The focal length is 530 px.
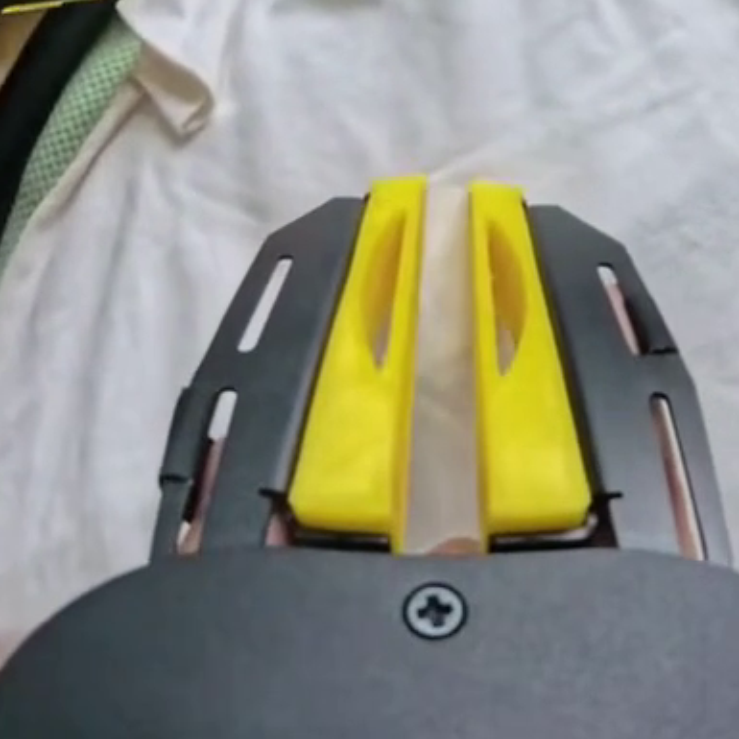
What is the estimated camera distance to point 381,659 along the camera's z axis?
0.052 meters

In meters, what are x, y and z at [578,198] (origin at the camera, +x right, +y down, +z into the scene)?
(0.065, -0.051, 0.152)

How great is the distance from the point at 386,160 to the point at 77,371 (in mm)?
152

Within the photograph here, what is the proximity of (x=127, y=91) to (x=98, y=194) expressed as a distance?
0.172ft

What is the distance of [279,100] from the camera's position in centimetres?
19.8

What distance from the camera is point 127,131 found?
22.4cm

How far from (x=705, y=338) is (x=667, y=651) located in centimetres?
11.4

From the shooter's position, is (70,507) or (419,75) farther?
(70,507)

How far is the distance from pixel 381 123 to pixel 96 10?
199 millimetres

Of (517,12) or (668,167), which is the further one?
(517,12)

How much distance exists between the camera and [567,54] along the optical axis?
0.519 ft

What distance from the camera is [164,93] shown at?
0.207m

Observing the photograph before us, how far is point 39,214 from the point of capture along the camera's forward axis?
232 millimetres

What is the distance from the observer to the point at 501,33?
0.168 meters

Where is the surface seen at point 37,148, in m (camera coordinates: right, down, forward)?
(-0.187, -0.104, 0.248)

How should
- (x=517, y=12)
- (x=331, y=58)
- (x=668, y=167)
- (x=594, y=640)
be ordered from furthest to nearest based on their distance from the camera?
(x=331, y=58), (x=517, y=12), (x=668, y=167), (x=594, y=640)

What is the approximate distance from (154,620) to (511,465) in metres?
0.047

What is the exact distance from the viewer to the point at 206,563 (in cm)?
6.0

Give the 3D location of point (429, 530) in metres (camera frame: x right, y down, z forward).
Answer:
(0.017, 0.049, 0.163)

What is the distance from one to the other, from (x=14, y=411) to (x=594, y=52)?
0.284 metres

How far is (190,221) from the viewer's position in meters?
0.203

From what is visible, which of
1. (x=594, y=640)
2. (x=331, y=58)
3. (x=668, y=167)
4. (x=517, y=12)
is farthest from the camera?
(x=331, y=58)

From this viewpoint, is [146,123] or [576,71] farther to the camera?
[146,123]
